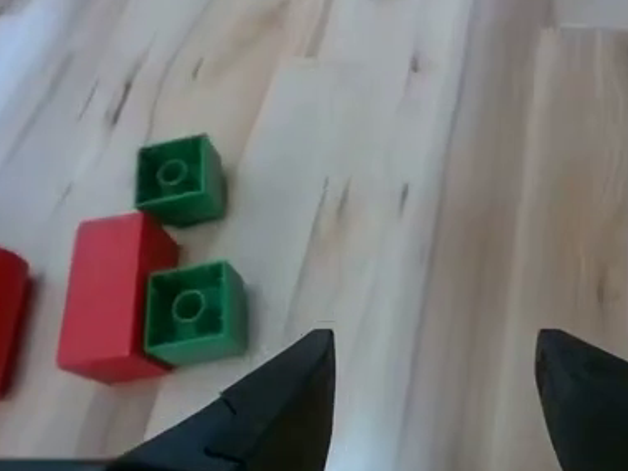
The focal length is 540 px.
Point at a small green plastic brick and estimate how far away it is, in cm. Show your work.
Position in the image: (195, 294)
Edge pixels: (185, 268), (202, 361)
Span in the image = sqrt((202 - 185)^2 + (361 - 268)^2) = 95 px
True span ≈ 3.6 cm
Depth = focal length * true span / span in the image = 540 * 3.6 / 95 = 20.5 cm
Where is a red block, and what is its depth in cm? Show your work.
Position in the image: (126, 248)
Edge pixels: (111, 383), (126, 215)
Span in the image = sqrt((126 - 111)^2 + (383 - 215)^2) = 169 px
True span ≈ 6.6 cm
Depth = focal length * true span / span in the image = 540 * 6.6 / 169 = 21.1 cm
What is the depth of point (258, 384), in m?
0.08
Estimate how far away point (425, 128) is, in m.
0.25
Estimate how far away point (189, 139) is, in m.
0.23
